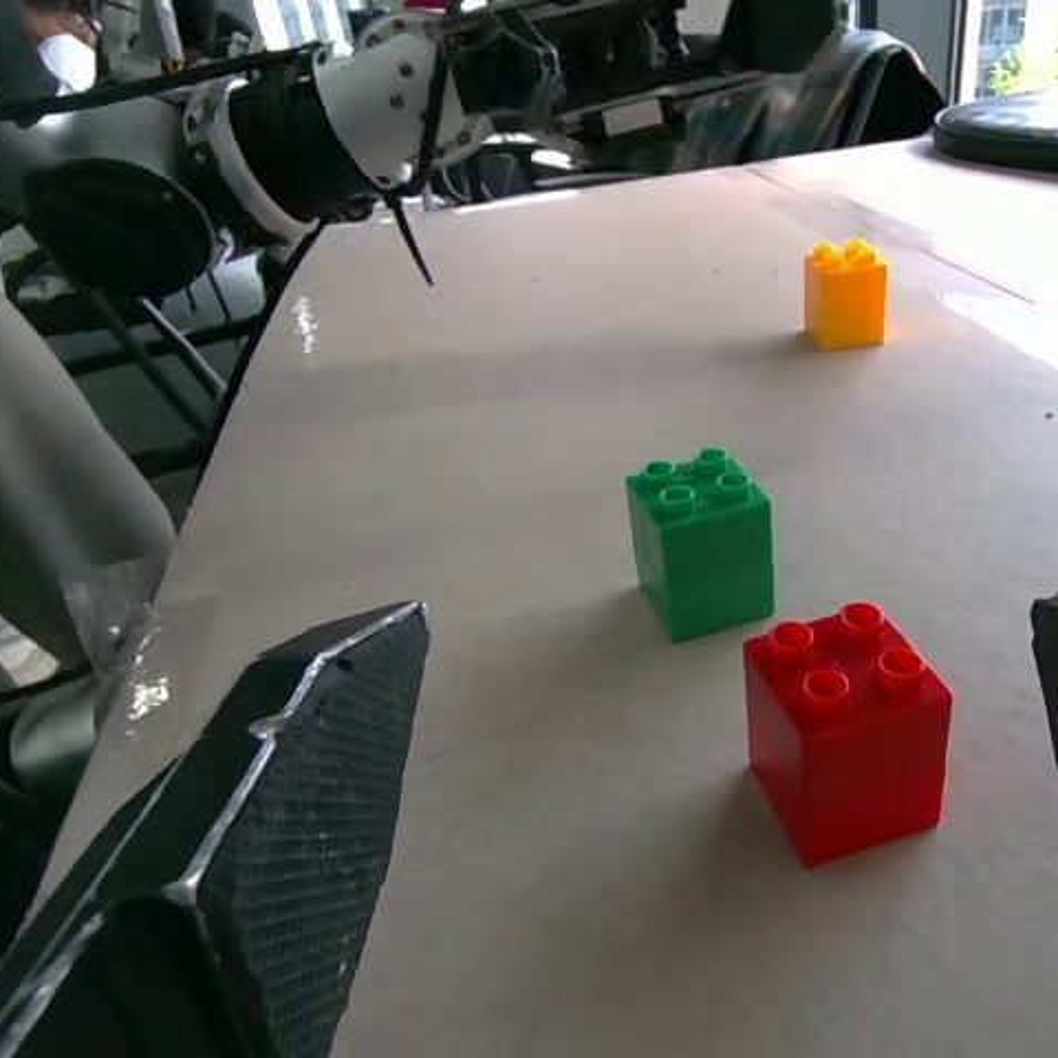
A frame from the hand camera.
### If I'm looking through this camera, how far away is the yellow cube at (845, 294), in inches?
Approximately 14.9 inches.

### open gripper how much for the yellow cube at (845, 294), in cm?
Just about 3.5 centimetres.

